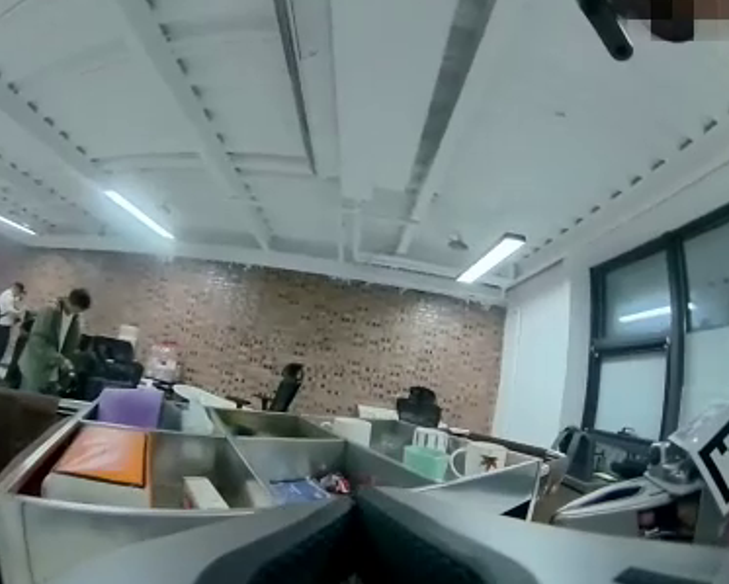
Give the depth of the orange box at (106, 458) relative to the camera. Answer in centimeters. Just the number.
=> 18.6
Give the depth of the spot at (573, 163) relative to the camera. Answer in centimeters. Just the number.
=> 196.2
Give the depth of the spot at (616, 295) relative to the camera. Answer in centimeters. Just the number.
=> 259.8
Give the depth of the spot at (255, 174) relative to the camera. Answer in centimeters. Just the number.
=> 274.3
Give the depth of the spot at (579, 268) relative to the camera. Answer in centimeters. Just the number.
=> 292.9
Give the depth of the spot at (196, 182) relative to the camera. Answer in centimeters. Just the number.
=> 287.1
